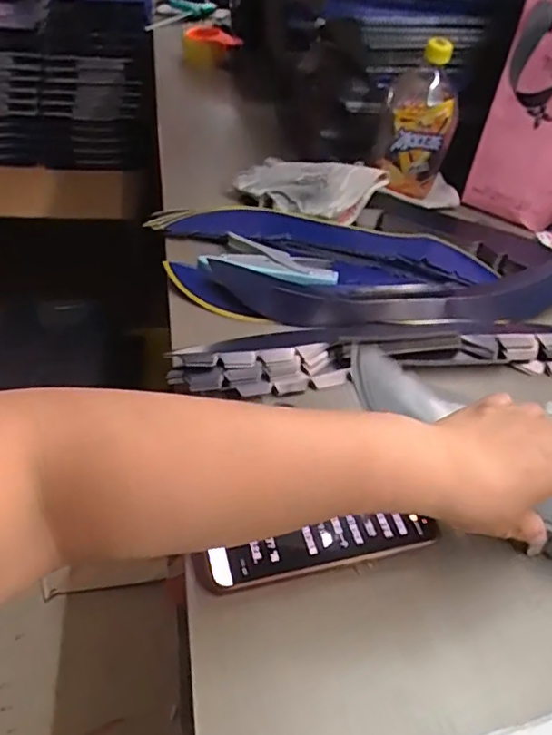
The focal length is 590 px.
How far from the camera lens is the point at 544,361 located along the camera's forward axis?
0.576 metres

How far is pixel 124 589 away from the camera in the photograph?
1.169m

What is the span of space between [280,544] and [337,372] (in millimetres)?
198

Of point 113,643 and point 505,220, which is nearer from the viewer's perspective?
point 505,220

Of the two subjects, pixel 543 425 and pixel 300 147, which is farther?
pixel 300 147

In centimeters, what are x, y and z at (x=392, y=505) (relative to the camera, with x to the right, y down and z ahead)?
(6.3, 7.4, 31.6)

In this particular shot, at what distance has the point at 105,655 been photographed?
108.0cm

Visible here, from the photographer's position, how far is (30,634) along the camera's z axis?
3.645ft

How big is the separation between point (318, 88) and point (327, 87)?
1.9 centimetres

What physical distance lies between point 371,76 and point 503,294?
40.4 cm

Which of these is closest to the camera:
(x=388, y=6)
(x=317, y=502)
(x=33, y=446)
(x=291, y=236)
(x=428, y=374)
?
(x=33, y=446)

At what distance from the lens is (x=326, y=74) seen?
3.216 ft

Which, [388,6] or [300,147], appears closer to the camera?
[388,6]

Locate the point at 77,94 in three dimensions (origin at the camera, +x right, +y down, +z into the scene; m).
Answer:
(-0.588, -0.809, 1.748)

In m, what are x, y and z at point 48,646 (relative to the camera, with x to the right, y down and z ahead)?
(-0.425, 0.522, 1.101)

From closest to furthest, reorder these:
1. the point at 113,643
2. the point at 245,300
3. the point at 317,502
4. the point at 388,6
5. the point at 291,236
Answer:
the point at 317,502, the point at 245,300, the point at 291,236, the point at 388,6, the point at 113,643

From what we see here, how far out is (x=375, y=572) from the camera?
0.390 metres

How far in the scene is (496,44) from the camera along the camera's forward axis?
2.504ft

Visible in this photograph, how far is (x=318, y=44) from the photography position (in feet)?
3.141

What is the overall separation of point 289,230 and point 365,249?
9.8 centimetres

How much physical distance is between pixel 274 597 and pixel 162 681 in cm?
81.1

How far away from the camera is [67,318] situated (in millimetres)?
1797

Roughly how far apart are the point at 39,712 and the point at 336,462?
3.314ft
